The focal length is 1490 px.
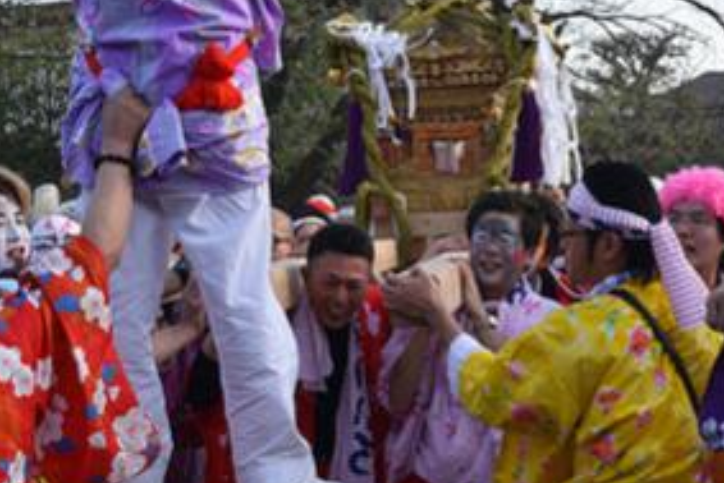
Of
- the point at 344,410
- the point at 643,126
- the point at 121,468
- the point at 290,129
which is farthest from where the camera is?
the point at 643,126

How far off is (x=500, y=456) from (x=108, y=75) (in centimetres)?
134

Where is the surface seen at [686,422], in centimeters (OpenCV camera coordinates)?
(78, 44, 354)

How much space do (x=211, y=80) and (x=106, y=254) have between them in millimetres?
508

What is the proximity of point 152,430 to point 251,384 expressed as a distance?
0.31 m

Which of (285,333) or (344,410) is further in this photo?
(344,410)

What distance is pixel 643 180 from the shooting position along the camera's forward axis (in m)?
3.77

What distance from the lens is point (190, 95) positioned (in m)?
3.54

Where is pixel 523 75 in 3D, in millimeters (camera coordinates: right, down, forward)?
(1010, -1044, 9305)

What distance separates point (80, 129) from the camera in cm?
375

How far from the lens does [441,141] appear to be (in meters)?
9.62

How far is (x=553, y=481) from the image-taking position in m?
3.65

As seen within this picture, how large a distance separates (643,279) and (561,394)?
1.34 ft

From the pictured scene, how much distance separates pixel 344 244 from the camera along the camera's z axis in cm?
481

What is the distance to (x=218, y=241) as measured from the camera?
366cm

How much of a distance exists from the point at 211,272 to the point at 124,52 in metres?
0.56

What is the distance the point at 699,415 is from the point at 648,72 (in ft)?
102

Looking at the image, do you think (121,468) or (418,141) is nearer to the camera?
(121,468)

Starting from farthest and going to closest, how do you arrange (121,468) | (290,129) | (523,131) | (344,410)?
(290,129)
(523,131)
(344,410)
(121,468)

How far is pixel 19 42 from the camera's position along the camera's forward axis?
71.6 feet

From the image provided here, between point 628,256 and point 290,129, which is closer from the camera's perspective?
point 628,256

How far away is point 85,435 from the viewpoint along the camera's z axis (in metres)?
3.26

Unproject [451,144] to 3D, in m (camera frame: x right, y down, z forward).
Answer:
(0.57, -0.62, 9.57)
